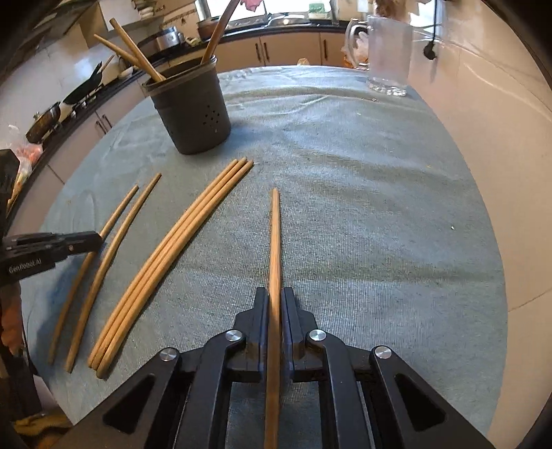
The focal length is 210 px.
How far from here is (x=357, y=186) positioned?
162 millimetres

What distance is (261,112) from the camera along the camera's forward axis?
246 mm

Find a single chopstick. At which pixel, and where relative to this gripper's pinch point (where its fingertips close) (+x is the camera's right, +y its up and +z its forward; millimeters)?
(274,241), offset (0, 34, 14)

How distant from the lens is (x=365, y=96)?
250 mm

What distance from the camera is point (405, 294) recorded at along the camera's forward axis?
11.3 centimetres

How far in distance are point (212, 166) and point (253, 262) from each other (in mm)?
116

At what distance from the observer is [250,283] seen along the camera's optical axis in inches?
5.25

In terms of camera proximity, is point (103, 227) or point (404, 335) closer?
point (404, 335)

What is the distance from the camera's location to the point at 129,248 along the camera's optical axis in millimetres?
163

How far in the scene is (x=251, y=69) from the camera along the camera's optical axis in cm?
38.0

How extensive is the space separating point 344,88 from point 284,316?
1.140ft

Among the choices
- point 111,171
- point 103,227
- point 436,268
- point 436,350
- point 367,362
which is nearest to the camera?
point 367,362

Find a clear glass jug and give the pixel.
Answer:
(387,58)

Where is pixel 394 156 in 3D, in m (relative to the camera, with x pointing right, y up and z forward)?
(0.124, 0.083, 0.177)

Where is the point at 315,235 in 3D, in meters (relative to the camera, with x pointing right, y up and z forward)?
(0.030, 0.002, 0.145)

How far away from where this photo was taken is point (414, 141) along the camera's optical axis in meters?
0.19

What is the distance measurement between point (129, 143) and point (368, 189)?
37.2 centimetres

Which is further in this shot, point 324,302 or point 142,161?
point 142,161

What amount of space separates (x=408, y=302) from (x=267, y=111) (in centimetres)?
26.7
